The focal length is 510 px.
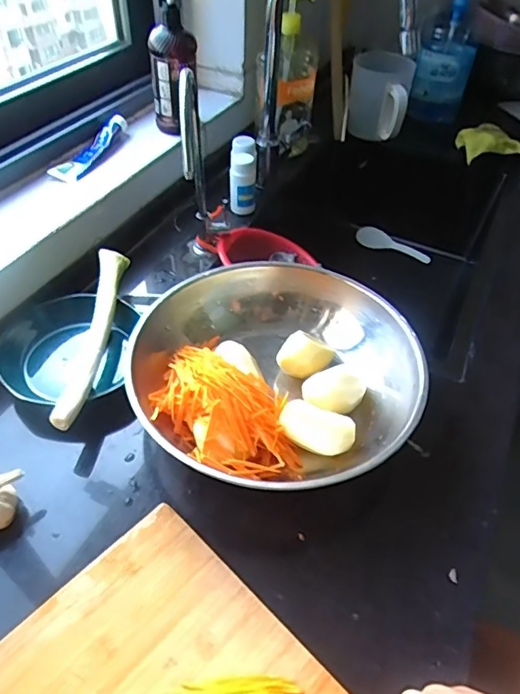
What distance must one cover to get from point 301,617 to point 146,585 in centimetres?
13.2

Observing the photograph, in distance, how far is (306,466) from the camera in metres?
0.536

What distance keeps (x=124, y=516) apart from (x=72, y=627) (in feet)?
0.346

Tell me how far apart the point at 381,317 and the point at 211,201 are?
0.463 m

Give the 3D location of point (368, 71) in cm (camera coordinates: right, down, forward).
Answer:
(21.5, -54.8, 102.3)

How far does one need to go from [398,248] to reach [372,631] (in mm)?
867

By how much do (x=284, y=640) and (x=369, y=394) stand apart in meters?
0.278

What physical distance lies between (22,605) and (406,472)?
376 mm

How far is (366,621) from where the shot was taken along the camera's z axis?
1.420 feet

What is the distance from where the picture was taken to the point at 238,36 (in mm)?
895

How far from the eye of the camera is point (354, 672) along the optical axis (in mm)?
404

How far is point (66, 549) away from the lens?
47.1 centimetres

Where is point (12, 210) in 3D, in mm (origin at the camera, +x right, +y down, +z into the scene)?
(-329, -181, 685)

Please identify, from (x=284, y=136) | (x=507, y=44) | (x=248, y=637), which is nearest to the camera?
(x=248, y=637)

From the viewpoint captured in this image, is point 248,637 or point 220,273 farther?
point 220,273

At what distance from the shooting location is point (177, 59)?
0.791 meters

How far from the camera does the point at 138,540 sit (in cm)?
45.6

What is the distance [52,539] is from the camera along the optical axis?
480 mm

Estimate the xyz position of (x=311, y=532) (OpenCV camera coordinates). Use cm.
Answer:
(4.9, 17.7, 49.1)

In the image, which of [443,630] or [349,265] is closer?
[443,630]

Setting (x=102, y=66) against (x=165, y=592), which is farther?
(x=102, y=66)

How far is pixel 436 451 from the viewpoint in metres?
0.551

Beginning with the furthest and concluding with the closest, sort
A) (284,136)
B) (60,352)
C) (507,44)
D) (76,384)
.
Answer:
(507,44)
(284,136)
(60,352)
(76,384)
